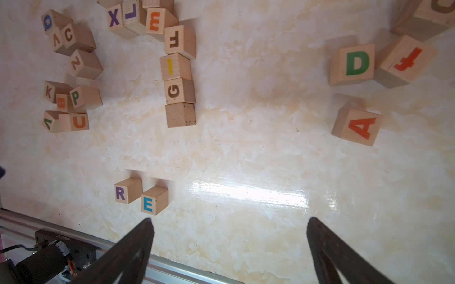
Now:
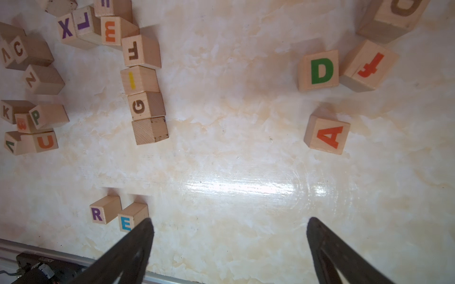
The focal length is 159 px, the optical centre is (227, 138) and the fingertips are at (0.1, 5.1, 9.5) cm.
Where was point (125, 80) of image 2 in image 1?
[164, 66]
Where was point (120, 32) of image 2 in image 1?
[163, 22]
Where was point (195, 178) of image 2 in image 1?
[218, 165]
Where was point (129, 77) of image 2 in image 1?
[168, 64]
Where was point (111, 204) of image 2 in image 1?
[134, 186]
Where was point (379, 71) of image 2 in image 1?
[416, 65]
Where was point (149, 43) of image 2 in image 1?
[189, 34]
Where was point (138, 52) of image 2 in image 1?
[179, 40]
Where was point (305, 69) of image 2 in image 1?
[340, 62]
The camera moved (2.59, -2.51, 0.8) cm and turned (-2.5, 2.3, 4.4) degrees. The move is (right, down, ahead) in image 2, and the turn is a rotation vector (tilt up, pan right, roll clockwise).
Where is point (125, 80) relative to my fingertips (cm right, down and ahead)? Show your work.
In image 1: (164, 66)
Lens distortion: small
Without the rotation = (164, 66) rotated by (2.5, -2.3, -4.4) degrees = (149, 62)
Disparity in x = 149 - 125 = 24 px
Pixels from centre = 149 - 227 = -78 px
Depth = (focal length · move right - pixels from centre · move ahead) / disparity = (159 · 2.59 - (-78) · 0.8) / 24 = (411.81 - (-62.4)) / 24 = 474.21 / 24 = 19.8 cm
Right of the camera ≈ -12.7 cm
Down from the camera ≈ -6.7 cm
From the fingertips = (right, down, depth) - fingertips = (-12.7, -6.7, 19.8) - (0.1, 5.1, 9.5) = (-12.8, -11.8, 10.3) cm
If I closed now, would that point be between the fingertips? no
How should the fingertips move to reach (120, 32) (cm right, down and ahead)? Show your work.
In image 1: (163, 22)
Lens distortion: small
Without the rotation = (163, 22) rotated by (2.5, -2.3, -4.4) degrees = (144, 15)
Disparity in x = 144 - 120 = 24 px
Pixels from centre = 144 - 227 = -83 px
Depth = (focal length · move right - pixels from centre · move ahead) / disparity = (159 · 2.59 - (-83) · 0.8) / 24 = (411.81 - (-66.4)) / 24 = 478.21 / 24 = 19.9 cm
Right of the camera ≈ -13.5 cm
Down from the camera ≈ -12.3 cm
From the fingertips = (right, down, depth) - fingertips = (-13.5, -12.3, 19.9) - (0.1, 5.1, 9.5) = (-13.6, -17.4, 10.4) cm
If I closed now, would that point be between the fingertips? no
